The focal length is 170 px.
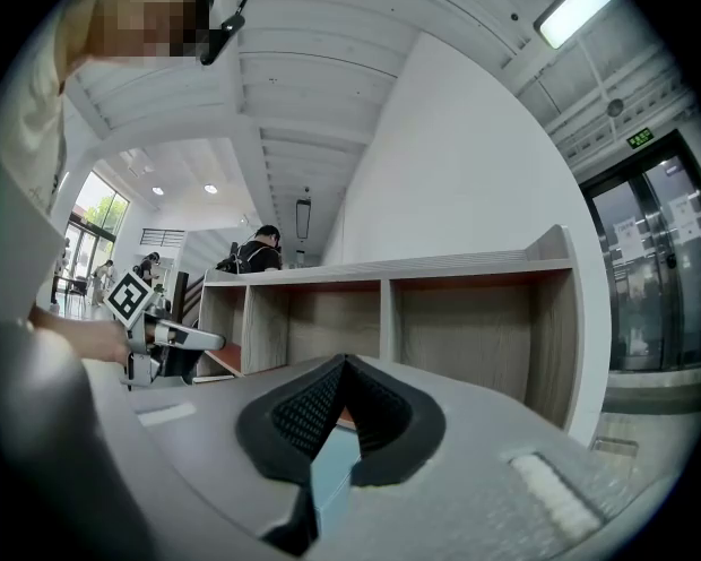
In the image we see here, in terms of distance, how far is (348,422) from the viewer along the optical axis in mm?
191

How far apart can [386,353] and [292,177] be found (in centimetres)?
245.3

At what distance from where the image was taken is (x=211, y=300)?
498 millimetres

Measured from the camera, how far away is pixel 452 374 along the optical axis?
0.860ft

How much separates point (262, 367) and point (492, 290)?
512mm

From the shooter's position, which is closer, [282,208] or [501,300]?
[501,300]

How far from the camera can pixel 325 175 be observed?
1973 millimetres

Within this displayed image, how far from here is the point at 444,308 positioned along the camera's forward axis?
11.49 inches

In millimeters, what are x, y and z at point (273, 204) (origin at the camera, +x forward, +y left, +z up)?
(2454, 1248, 1228)

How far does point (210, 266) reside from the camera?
10.735 feet

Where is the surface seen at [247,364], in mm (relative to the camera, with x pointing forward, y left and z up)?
(323, 228, -189)

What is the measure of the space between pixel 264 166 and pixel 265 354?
7.076ft

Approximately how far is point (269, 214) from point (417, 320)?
306.8cm

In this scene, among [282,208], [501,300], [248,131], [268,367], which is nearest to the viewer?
[501,300]

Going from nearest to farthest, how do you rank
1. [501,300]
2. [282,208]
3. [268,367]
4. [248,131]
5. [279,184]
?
1. [501,300]
2. [268,367]
3. [248,131]
4. [279,184]
5. [282,208]

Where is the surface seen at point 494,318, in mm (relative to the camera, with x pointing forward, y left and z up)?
(248, -255, -69)

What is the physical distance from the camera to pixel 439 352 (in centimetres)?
28.2

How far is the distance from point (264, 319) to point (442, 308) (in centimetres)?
39.0

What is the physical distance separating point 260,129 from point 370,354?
210.7cm

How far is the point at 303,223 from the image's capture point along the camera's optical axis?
255.5 centimetres

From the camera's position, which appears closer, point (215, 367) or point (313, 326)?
point (313, 326)

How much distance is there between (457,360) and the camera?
265 millimetres

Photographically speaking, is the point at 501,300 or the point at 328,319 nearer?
the point at 501,300
